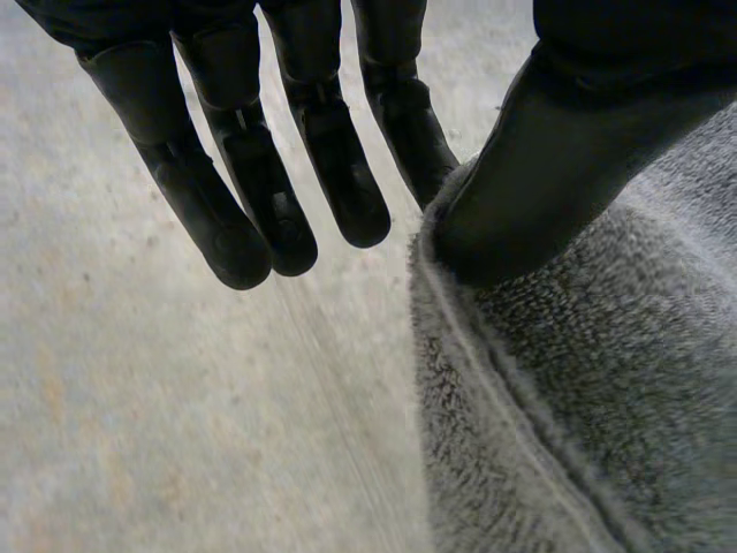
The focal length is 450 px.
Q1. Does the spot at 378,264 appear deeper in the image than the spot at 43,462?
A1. yes

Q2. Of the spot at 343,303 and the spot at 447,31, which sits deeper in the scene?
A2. The spot at 447,31 is further away.

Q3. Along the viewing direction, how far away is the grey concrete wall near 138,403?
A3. It's roughly 61.6 cm from the lens.

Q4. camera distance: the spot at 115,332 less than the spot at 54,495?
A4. no

